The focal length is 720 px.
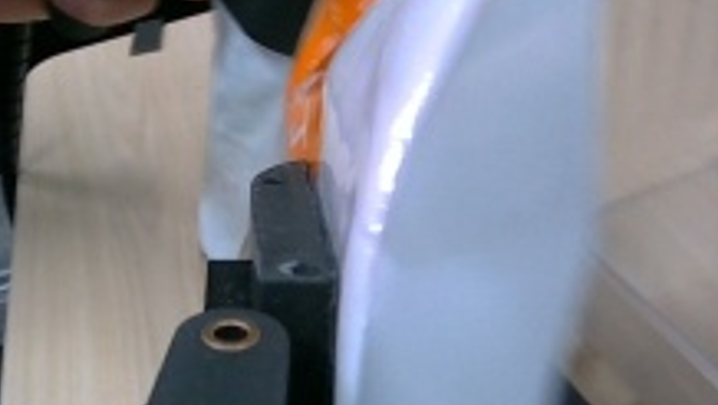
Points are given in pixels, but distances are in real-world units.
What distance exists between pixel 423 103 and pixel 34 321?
26.2 cm

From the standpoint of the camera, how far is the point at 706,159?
32.0 centimetres

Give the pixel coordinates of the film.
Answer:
[462, 265]

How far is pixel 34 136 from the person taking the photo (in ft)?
1.30

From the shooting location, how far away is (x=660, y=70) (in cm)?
28.7

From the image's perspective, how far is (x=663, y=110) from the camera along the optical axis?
11.75 inches

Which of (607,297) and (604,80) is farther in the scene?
(604,80)

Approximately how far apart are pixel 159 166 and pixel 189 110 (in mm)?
51

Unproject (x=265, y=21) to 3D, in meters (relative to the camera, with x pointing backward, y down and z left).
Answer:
(-0.154, -0.040, 0.021)

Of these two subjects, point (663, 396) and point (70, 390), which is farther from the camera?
point (70, 390)

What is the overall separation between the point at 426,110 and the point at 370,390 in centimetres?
2.8

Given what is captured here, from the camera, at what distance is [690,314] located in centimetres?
26.3

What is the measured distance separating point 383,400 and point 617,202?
0.26 m

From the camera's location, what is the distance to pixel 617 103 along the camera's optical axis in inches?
11.22

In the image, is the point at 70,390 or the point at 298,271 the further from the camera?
the point at 70,390

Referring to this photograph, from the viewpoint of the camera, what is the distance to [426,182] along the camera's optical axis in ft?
0.24

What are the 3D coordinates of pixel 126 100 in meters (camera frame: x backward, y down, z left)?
(-0.414, -0.061, 0.140)

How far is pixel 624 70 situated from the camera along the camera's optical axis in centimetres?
27.8
